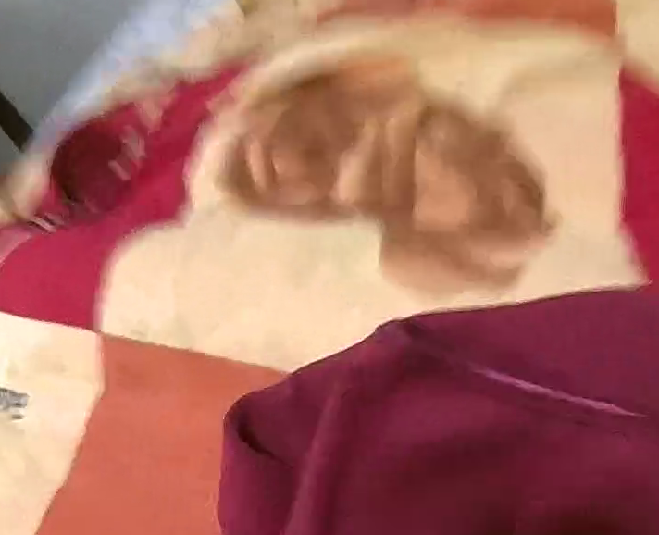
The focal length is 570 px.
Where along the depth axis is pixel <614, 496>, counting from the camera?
165 mm
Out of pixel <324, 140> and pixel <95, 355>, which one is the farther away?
pixel <324, 140>
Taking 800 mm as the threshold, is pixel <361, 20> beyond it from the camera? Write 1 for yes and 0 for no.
0
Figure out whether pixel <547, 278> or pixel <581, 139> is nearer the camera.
pixel <547, 278>
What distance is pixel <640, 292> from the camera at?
191 mm
